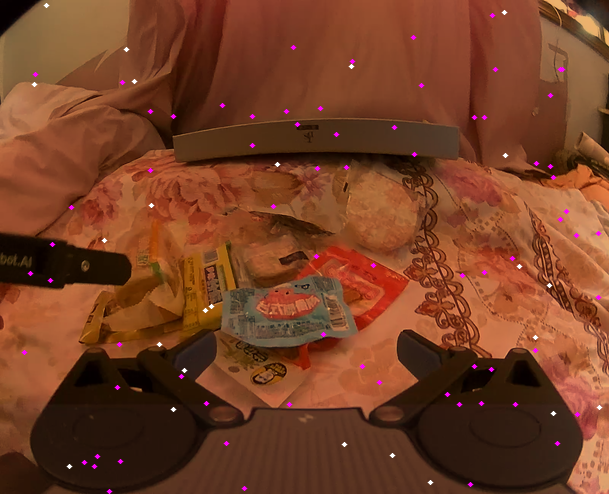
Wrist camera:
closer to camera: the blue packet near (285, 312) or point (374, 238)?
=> It looks like the blue packet near (285, 312) is nearer.
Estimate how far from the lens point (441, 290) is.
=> Approximately 22.8 centimetres.
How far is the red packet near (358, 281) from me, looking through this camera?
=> Close to 23.6 centimetres.
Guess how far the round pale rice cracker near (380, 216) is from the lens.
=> Its depth is about 26.2 centimetres.
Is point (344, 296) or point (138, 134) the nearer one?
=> Point (344, 296) is closer.
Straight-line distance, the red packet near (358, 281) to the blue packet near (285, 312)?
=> Around 7.6 centimetres.
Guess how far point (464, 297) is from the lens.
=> It's 21.7 centimetres away.
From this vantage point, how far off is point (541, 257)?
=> 24.5 centimetres or so.
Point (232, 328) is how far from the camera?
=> About 17.7 centimetres.
